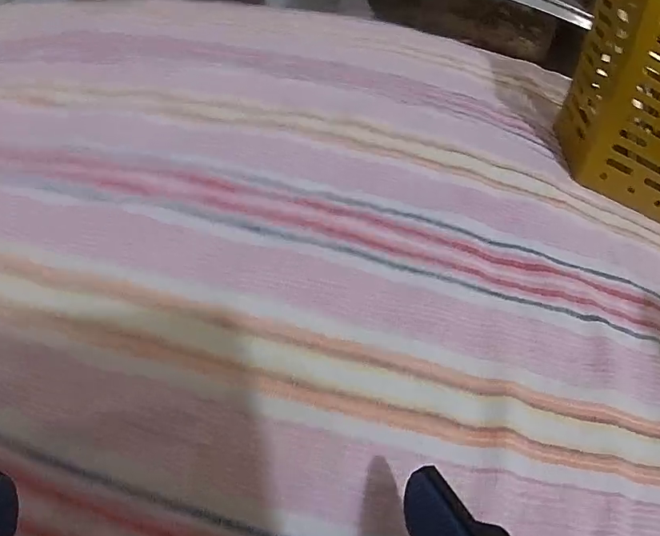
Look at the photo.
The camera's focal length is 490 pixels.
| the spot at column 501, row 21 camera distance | 36.9 in |
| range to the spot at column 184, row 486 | 4.6 in |
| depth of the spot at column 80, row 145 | 8.3 in |
